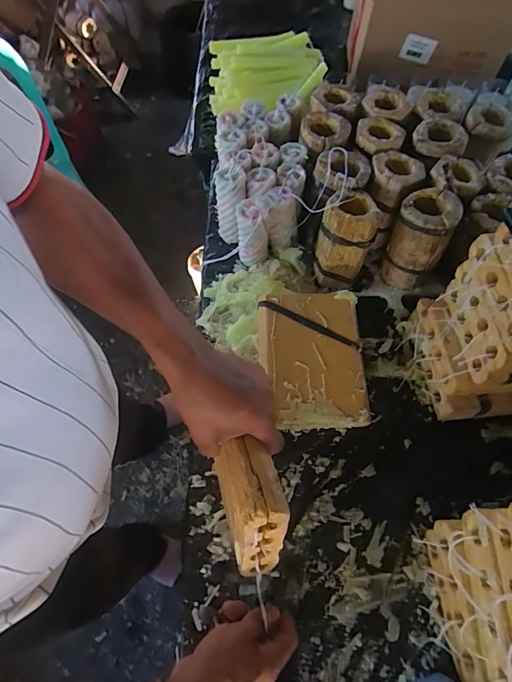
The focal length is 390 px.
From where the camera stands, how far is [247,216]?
64.4cm

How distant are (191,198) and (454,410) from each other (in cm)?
181.9

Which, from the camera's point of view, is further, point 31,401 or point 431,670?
point 431,670

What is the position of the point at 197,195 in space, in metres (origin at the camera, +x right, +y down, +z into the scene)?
(-0.309, -0.766, 2.023)

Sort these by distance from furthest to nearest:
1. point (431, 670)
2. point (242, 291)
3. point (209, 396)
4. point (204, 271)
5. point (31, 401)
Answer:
point (204, 271)
point (242, 291)
point (431, 670)
point (209, 396)
point (31, 401)

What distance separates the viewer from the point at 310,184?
696 millimetres

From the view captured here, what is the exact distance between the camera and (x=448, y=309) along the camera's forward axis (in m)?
0.608

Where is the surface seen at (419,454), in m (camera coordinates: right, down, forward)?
(0.252, 0.174, 0.593)

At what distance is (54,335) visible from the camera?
0.904ft

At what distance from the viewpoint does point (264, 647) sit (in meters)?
0.395

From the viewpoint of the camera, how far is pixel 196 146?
96.7cm

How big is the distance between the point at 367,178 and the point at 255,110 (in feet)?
0.958

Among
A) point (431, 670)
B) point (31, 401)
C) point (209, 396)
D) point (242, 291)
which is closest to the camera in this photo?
point (31, 401)

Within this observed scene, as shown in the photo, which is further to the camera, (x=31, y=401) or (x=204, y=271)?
(x=204, y=271)

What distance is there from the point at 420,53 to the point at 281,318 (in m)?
0.810

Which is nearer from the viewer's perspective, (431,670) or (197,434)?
(197,434)

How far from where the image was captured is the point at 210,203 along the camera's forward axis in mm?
838

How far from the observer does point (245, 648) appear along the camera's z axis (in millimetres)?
378

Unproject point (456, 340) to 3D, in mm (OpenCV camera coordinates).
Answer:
(299, -1, 573)

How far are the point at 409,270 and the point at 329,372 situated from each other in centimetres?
26.5

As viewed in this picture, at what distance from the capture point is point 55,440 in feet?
0.893

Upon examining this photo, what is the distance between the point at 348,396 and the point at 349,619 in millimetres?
287

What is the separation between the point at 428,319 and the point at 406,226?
0.158 m
